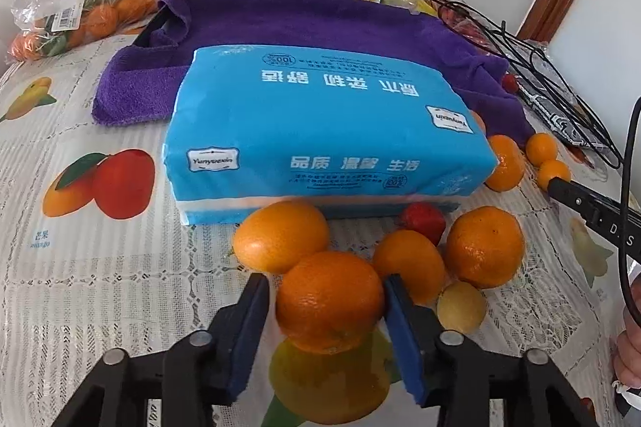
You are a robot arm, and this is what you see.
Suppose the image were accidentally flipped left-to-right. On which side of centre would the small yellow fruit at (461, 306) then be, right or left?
Left
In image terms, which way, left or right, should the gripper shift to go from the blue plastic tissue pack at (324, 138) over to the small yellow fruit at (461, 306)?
Right
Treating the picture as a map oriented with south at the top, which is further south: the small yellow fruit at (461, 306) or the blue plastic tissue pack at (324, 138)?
The blue plastic tissue pack
